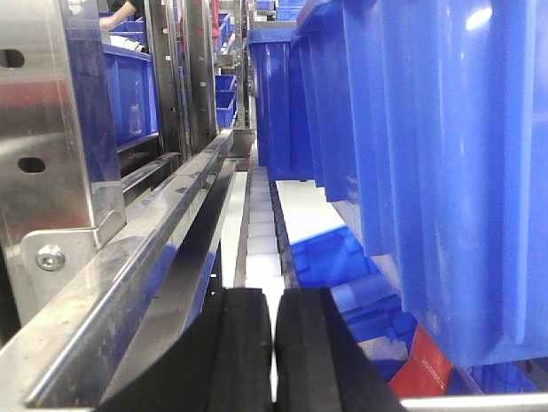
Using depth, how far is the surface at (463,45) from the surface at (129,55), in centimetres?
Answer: 72.0 cm
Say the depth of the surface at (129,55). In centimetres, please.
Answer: 76.1 cm
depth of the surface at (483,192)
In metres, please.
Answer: 0.167 m
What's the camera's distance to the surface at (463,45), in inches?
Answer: 6.0 in
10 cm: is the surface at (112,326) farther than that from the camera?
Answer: Yes
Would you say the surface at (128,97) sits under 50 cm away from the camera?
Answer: No
